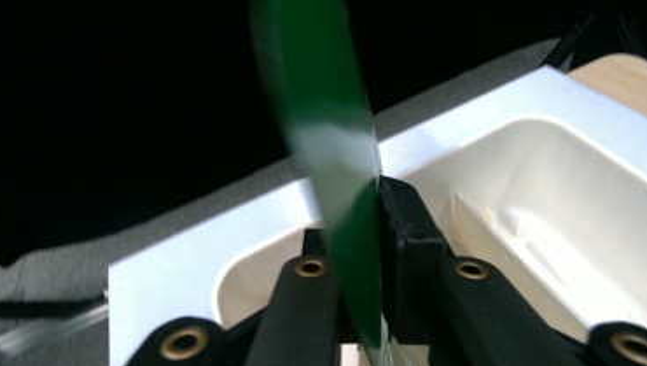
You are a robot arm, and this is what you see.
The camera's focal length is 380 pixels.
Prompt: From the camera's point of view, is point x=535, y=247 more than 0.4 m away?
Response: nope

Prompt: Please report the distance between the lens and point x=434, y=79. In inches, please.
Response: ~49.0 in

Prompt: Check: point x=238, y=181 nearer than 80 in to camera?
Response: yep

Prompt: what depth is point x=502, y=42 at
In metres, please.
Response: ~1.215 m

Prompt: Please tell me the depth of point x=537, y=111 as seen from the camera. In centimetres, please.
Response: ~37.0 cm

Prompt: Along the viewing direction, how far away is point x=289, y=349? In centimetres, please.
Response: ~5.3 cm

